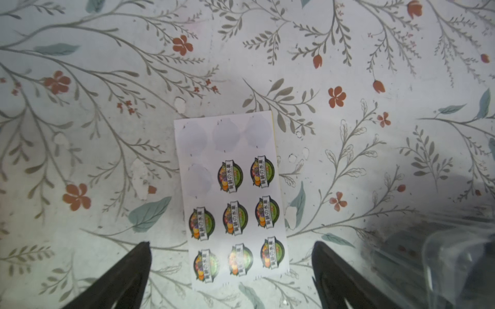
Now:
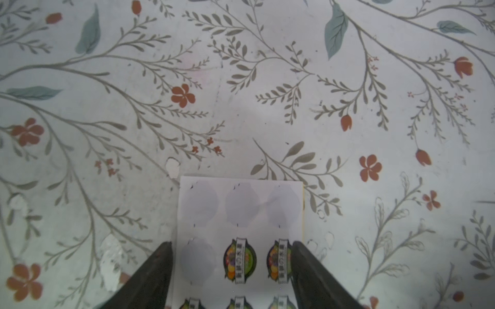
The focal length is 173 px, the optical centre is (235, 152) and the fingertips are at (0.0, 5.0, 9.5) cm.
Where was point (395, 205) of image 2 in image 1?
[356, 125]
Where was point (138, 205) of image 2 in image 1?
[155, 135]
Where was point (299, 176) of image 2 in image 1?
[281, 106]
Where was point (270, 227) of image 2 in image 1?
[250, 148]
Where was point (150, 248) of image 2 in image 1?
[169, 167]
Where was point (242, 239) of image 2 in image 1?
[230, 160]
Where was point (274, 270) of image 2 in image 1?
[257, 179]
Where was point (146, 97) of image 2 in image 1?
[151, 48]
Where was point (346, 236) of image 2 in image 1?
[319, 150]
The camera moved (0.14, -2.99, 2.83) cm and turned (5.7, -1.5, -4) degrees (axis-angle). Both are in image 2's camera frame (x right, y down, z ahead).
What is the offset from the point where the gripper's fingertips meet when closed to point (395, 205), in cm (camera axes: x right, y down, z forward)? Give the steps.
Match in image 1: (356, 125)
Lens distortion: small
Corrected for the turn = (356, 125) rotated by (-5.7, 1.5, 4) degrees = (363, 151)
Disparity in y = 151 - 205 = -54 px
Pixels from centre = 151 - 152 = -1 px
Depth = (focal length * move down - pixels from centre * move ahead) / disparity = (173 * (-2.99) - (-1) * 2.83) / (-54) = (-517.27 - (-2.83)) / (-54) = -514.44 / (-54) = 9.5 cm
Right of the camera: about 8.9 cm
Down from the camera: about 2.7 cm
Offset = (right, down, depth) - fingertips = (8.9, 2.7, 9.5) - (0.0, 5.0, 9.5) = (8.9, -2.3, 0.0) cm
Between the fingers? no
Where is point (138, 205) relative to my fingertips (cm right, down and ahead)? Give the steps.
Match in image 1: (155, 135)
Lens distortion: small, but non-square pixels can throw off triangulation
Depth: about 9.5 cm
Right of the camera: about -5.3 cm
Down from the camera: about 2.7 cm
Offset = (right, down, depth) - fingertips = (-5.3, 2.7, 9.5) - (0.0, 5.0, 9.5) = (-5.3, -2.3, 0.0) cm
Between the fingers? no
